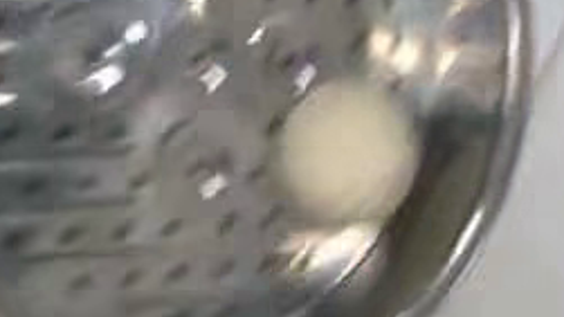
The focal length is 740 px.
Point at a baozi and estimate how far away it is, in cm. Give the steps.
Position in the image: (347, 149)
Edge pixels: (349, 79), (349, 223)
Size in the image = 223 - 79 = 144 px
True size ≈ 7.1 cm
Distance from the camera = focal length × true size / size in the image = 740 × 7.1 / 144 = 36.5 cm
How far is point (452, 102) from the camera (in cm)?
37.9
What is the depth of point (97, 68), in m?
0.332
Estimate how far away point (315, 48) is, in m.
0.375
